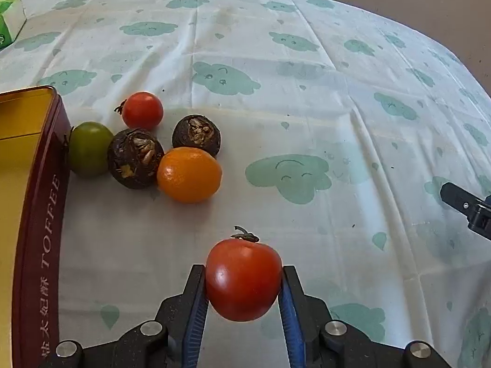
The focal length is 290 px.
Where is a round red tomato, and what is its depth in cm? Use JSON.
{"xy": [242, 270], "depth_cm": 10.4}
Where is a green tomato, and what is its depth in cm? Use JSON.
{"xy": [89, 137], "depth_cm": 16.0}
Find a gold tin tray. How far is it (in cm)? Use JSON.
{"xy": [1, 196], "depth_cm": 15.7}
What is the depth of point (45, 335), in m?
0.108
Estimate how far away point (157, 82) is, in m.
0.240
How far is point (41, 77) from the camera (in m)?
0.224
